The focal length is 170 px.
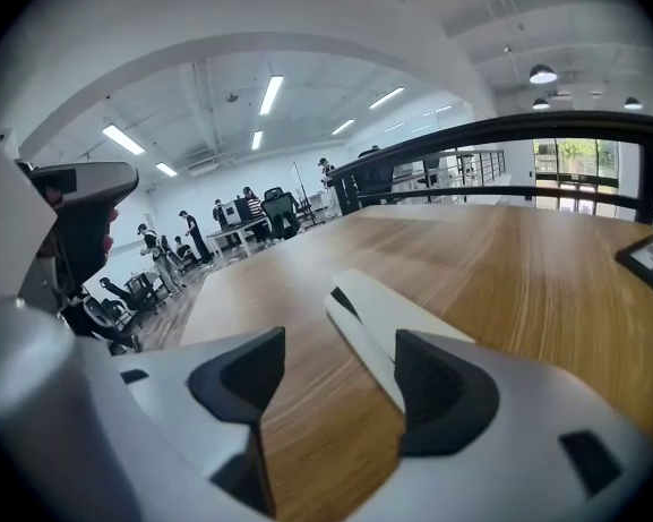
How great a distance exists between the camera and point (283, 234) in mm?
2716

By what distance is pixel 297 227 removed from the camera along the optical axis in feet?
9.080

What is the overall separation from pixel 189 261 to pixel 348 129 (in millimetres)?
7316

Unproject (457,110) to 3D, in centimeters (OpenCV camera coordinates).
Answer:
(337.6, -385.2, 269.3)

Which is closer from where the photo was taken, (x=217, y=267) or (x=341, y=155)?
(x=217, y=267)

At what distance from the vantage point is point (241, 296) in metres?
0.349

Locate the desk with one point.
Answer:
(513, 258)

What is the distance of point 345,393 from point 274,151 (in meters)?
6.908

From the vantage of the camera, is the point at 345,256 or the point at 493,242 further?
the point at 345,256

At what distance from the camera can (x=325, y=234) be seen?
0.591 meters

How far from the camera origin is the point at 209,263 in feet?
14.427

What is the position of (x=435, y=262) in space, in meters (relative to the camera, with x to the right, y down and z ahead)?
(0.173, 0.004, 0.243)

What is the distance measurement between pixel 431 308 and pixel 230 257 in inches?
188.94

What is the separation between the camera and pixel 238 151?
472.0cm

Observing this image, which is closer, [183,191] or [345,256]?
[345,256]

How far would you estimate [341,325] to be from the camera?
0.191 m

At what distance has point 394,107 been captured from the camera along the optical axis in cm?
396.0

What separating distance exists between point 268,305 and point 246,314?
0.044 meters
